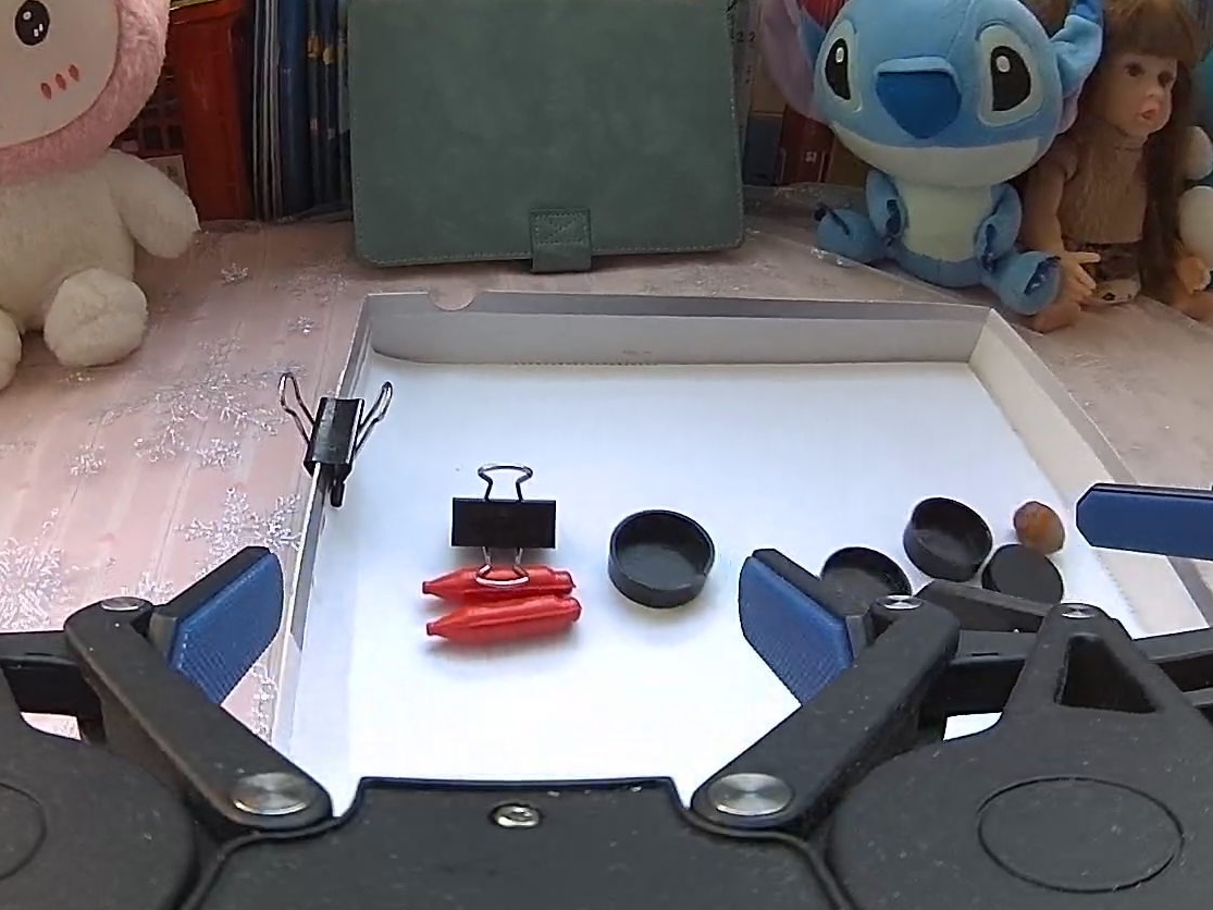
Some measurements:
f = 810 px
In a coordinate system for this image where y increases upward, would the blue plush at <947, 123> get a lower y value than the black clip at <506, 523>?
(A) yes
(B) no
B
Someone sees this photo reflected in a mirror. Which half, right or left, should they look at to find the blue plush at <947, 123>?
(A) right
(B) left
B
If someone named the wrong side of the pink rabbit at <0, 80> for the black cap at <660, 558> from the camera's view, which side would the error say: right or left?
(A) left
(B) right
A
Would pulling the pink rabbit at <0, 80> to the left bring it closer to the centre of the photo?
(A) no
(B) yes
A
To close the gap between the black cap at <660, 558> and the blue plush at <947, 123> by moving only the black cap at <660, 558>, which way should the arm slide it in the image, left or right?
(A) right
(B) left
A
